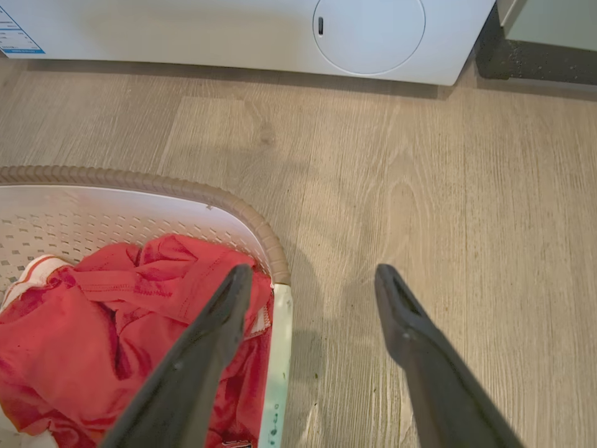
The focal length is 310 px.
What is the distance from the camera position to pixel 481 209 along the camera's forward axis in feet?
1.12

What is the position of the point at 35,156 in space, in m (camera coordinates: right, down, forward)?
(-0.344, -0.088, 0.400)

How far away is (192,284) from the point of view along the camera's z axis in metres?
0.24

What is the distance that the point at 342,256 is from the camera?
1.104ft

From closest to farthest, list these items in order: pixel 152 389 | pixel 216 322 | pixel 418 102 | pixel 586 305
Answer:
pixel 152 389, pixel 216 322, pixel 586 305, pixel 418 102

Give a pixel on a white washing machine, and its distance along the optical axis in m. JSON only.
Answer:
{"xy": [223, 32], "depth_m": 0.330}

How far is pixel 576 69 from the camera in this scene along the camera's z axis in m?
0.32

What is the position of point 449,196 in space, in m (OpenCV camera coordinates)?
(0.173, -0.031, 0.348)

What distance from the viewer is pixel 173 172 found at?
37.7 centimetres

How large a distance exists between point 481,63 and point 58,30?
0.52 meters

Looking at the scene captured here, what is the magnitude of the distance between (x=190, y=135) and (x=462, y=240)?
349 millimetres

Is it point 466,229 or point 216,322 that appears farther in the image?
point 466,229

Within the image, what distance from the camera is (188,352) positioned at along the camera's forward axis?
77 millimetres

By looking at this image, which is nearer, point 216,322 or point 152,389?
point 152,389

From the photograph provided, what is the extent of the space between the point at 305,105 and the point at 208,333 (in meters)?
0.36

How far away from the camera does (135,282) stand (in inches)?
10.18

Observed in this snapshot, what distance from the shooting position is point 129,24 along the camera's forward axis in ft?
1.12

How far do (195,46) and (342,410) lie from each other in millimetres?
423
